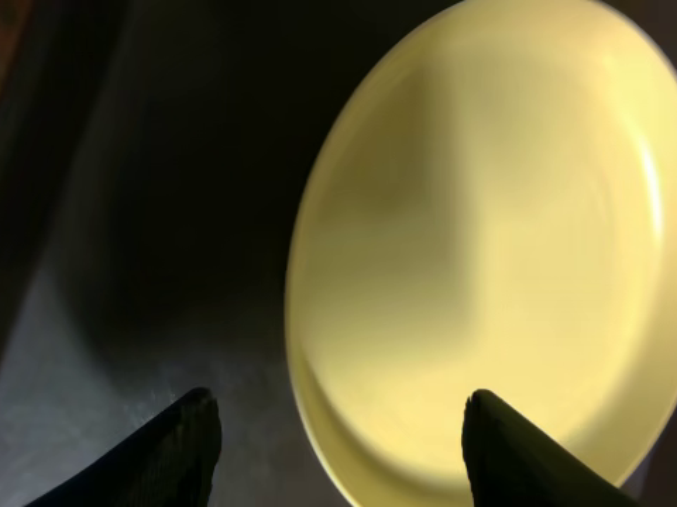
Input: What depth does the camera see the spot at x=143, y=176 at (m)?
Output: It's about 0.117 m away.
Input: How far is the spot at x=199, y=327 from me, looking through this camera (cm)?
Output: Somewhere near 12.8 cm.
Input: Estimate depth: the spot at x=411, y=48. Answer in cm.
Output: Maybe 14.2 cm.
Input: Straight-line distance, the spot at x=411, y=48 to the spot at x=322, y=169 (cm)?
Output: Straight line: 4.7 cm.
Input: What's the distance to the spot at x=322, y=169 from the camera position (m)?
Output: About 0.137 m from the camera.
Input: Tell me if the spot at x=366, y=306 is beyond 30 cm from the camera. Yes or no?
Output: No.
